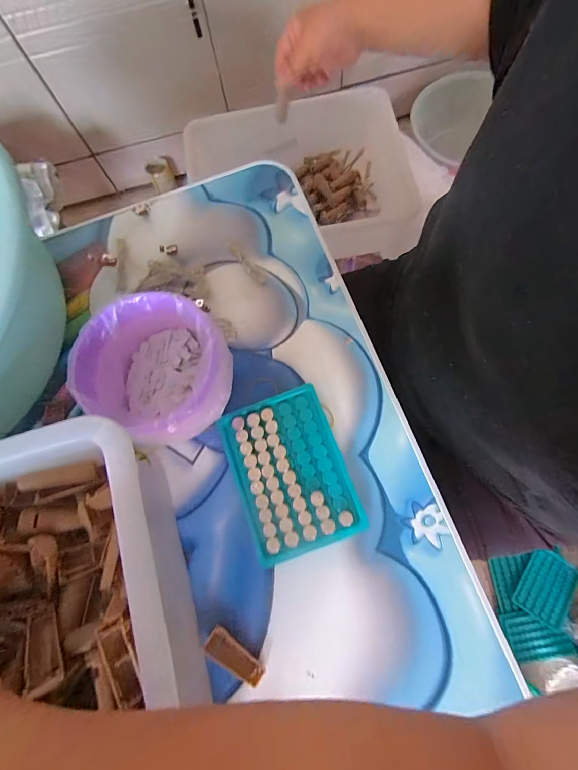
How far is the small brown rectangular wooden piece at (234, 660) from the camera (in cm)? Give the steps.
Edge pixels: (209, 635), (259, 682)
Real size: about 5.4 cm
Size in pixels = sqrt((259 - 209)^2 + (682 - 635)^2) = 69 px
Focal length: about 340 px
Depth = focal length * real size / size in pixels = 340 * 5.4 / 69 = 26.6 cm
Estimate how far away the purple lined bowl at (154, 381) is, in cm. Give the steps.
Edge pixels: (67, 368), (233, 368)
Real size: about 13.9 cm
Size in pixels = 233 - 67 = 166 px
Depth = focal length * real size / size in pixels = 340 * 13.9 / 166 = 28.5 cm
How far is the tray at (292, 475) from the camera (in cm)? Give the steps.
Edge pixels: (258, 402), (317, 549)
Real size: about 13.8 cm
Size in pixels = sqrt((317 - 258)^2 + (549 - 402)^2) = 158 px
Depth = focal length * real size / size in pixels = 340 * 13.8 / 158 = 29.7 cm
